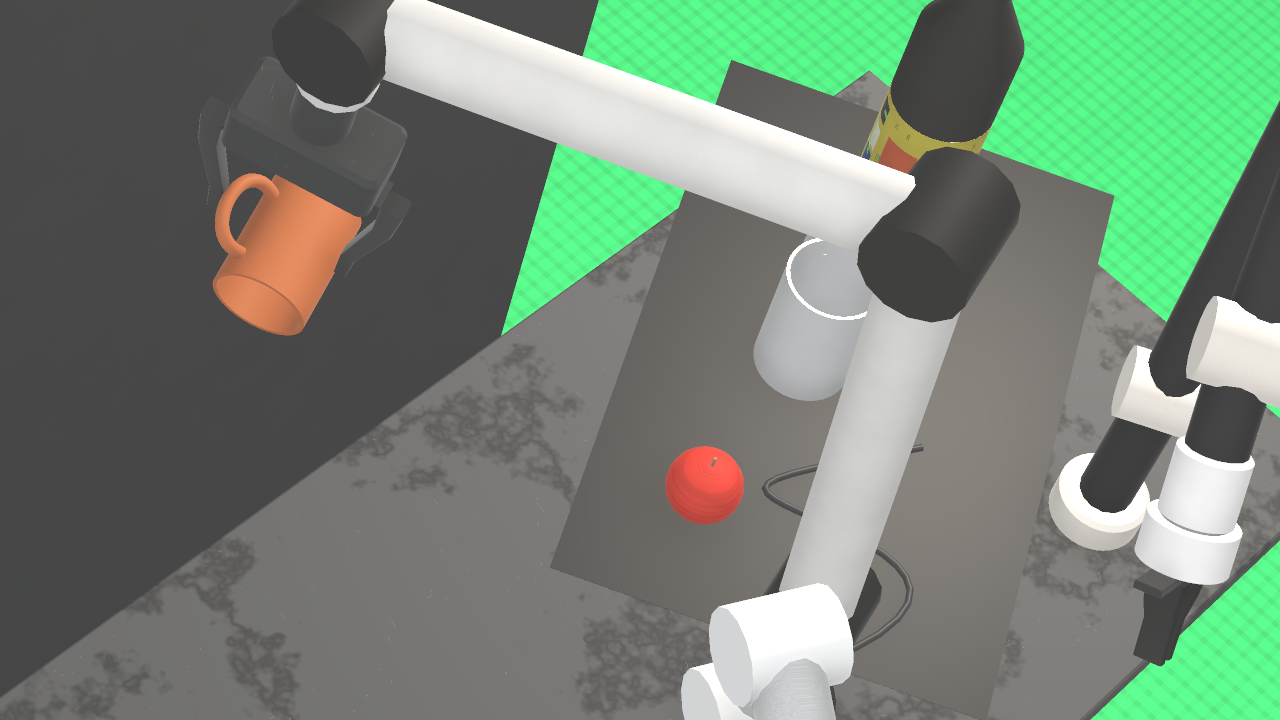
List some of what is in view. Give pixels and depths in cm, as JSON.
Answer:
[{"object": "mug", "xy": [279, 253], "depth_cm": 226.1}]

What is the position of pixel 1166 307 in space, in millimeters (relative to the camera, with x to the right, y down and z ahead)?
(648, -65, 3954)

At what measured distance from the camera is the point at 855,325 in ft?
8.21

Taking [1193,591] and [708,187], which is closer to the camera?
[708,187]

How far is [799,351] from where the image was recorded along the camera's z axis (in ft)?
8.30

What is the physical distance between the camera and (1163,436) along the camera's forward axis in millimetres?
2448

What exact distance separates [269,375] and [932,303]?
1.24m

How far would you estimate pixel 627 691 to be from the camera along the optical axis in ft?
7.83

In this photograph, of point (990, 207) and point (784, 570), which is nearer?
point (990, 207)

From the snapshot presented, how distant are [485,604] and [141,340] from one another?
0.54m

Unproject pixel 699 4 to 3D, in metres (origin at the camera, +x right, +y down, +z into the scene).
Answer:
(0.076, -0.452, 4.087)

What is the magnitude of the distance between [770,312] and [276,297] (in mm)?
430

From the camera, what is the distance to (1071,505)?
2.53m

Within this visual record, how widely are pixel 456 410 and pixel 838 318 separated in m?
0.30

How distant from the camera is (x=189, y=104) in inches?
100.46

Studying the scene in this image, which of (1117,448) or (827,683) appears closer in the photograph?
(827,683)

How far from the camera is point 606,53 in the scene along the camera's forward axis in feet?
13.14

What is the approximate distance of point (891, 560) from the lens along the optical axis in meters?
2.50
